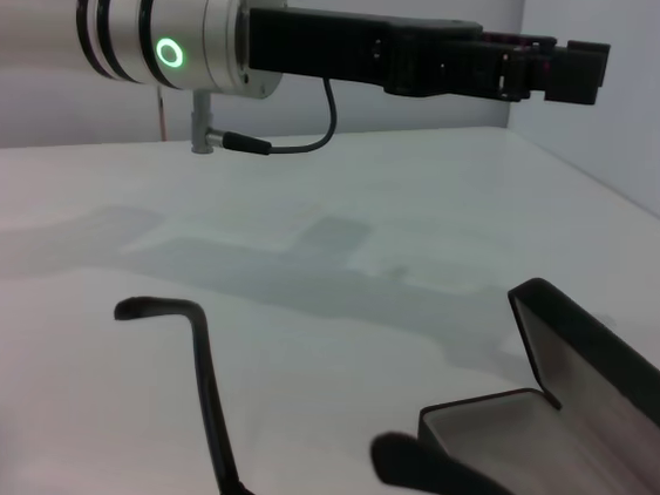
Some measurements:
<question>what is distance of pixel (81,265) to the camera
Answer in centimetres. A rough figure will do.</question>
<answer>Looks like 47 centimetres.</answer>
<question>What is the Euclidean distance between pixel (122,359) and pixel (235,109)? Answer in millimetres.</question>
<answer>Close to 378 millimetres.</answer>
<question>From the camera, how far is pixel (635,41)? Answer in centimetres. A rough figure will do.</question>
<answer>The depth is 56 centimetres.</answer>
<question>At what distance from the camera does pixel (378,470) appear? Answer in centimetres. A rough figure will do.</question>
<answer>Close to 31 centimetres.</answer>
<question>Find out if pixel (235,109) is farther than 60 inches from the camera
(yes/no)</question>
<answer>no</answer>
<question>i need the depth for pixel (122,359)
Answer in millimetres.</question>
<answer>About 383 millimetres from the camera.</answer>
